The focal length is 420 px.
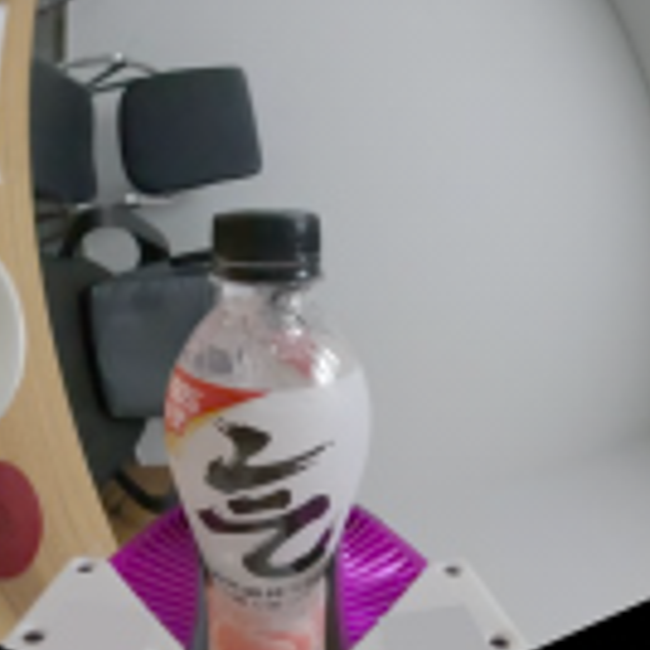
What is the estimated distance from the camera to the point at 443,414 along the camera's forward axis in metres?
1.511

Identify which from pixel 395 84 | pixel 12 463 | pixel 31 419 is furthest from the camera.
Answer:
pixel 395 84

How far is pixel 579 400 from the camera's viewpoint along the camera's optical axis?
1.502m

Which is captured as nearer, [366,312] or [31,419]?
[31,419]

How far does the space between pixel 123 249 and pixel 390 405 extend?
115.0cm

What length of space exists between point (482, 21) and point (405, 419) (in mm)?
1578

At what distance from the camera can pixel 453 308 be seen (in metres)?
1.441

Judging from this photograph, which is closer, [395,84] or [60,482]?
[60,482]

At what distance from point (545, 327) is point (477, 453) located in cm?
54.9

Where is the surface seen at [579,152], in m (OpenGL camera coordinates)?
(1.015, 0.666, -1.322)

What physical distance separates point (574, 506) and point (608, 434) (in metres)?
0.457

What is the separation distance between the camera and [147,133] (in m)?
1.023

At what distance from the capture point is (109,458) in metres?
0.816

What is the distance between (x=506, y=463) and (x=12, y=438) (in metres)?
1.705

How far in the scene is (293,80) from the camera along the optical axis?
1.299 m

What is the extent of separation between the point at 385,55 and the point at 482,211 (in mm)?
647

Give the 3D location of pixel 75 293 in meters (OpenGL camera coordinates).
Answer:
(-0.528, 0.072, -0.792)

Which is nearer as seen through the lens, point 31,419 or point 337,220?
point 31,419

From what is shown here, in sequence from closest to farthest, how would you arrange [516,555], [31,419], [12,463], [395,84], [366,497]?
1. [12,463]
2. [31,419]
3. [516,555]
4. [395,84]
5. [366,497]

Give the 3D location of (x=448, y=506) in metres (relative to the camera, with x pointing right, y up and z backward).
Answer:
(0.502, -0.700, -1.506)

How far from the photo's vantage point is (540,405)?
1506mm

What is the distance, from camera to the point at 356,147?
1.346m

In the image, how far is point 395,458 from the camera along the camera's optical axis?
1.541 m
